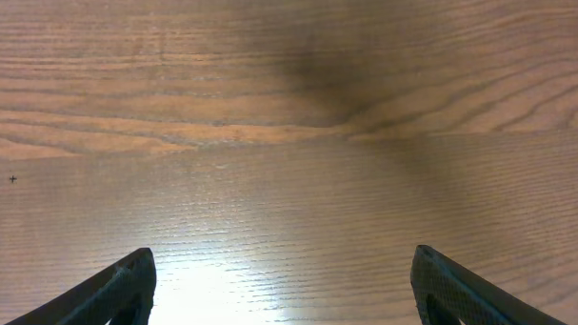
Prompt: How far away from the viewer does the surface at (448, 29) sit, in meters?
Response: 0.31 meters

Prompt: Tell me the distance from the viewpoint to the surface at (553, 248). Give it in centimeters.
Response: 30 centimeters

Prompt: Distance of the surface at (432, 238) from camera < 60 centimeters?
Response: yes

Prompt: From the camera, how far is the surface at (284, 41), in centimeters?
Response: 29 centimeters

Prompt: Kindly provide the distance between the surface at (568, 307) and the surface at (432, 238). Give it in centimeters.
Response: 15 centimeters

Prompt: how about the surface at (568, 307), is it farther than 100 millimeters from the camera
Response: yes

